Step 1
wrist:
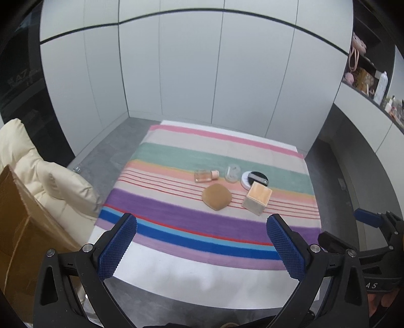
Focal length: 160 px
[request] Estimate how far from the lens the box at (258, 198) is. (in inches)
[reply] 12.6 inches.
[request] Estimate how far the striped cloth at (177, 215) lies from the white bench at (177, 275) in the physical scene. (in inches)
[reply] 5.3 inches.
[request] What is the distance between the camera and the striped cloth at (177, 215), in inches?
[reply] 13.1 inches.
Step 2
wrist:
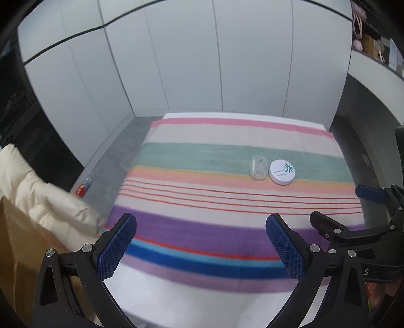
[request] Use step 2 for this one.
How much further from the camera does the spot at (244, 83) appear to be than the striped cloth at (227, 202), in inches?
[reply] 25.2 inches.
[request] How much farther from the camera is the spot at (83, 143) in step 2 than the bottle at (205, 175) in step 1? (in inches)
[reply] 23.7 inches.
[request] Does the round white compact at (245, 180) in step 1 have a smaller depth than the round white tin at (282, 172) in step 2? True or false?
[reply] False.
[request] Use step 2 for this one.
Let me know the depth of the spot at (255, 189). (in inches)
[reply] 11.2 inches.
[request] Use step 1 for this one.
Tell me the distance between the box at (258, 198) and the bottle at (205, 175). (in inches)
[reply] 5.6 inches.
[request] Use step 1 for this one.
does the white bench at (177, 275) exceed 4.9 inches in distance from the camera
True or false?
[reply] True.
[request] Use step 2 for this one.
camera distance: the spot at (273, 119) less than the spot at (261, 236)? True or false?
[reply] False.
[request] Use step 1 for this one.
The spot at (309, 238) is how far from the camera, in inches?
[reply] 11.5 inches.
